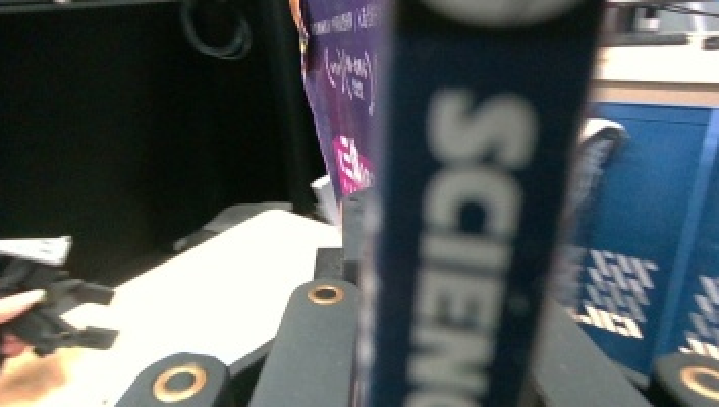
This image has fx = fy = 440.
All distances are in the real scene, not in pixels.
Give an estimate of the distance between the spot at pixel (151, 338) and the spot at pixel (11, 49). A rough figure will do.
Roughly 108cm.
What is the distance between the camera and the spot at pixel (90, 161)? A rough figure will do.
Around 140cm.
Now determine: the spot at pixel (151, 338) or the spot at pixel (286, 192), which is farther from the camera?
The spot at pixel (286, 192) is the farther one.
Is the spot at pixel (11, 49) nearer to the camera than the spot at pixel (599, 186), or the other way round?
The spot at pixel (599, 186) is nearer the lens.
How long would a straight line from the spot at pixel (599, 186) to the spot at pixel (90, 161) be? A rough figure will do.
Straight line: 148cm.
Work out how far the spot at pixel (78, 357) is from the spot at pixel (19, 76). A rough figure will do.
I'd say 103cm.
